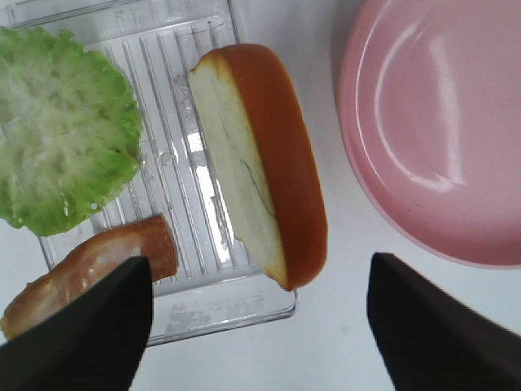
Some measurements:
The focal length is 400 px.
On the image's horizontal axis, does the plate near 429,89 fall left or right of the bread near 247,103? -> Right.
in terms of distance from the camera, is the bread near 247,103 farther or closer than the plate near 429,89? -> Closer.
